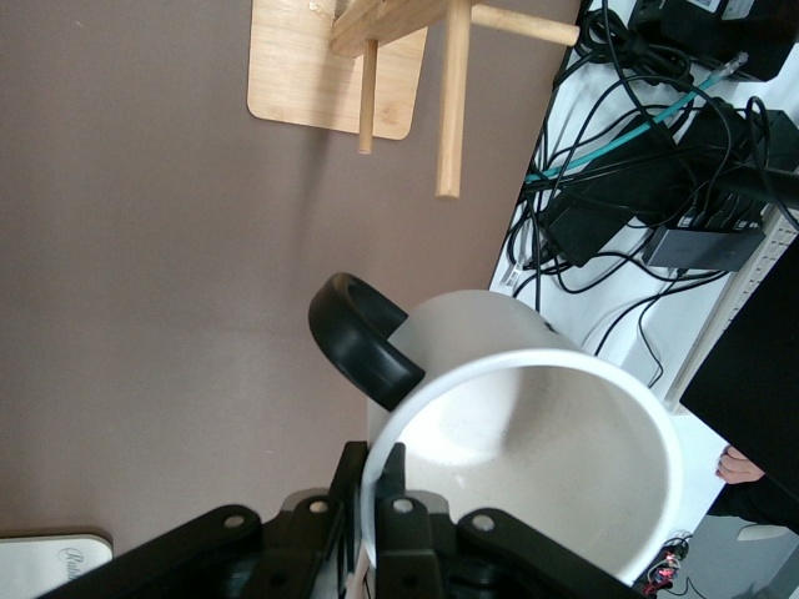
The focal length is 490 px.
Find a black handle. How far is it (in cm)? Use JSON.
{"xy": [353, 318], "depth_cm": 13.3}
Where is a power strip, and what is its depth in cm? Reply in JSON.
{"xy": [780, 233], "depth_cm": 68.5}
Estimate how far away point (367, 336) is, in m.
0.131
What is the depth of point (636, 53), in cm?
51.2
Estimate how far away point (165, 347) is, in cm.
53.4
